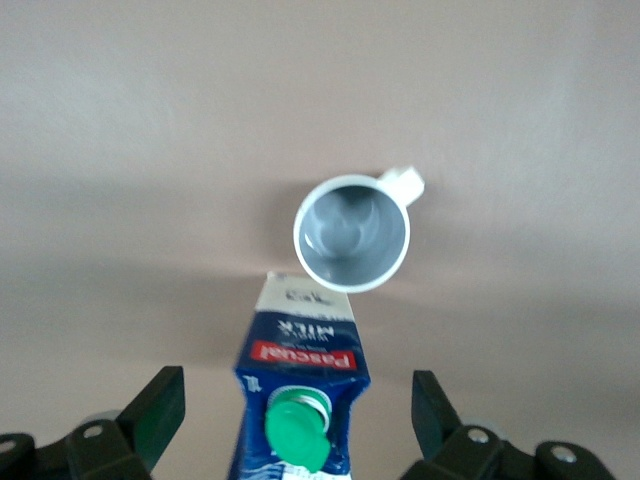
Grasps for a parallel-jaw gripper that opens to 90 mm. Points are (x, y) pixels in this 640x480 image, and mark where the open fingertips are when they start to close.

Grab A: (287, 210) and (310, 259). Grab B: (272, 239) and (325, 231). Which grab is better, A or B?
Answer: B

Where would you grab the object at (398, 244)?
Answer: [[300, 188], [411, 224]]

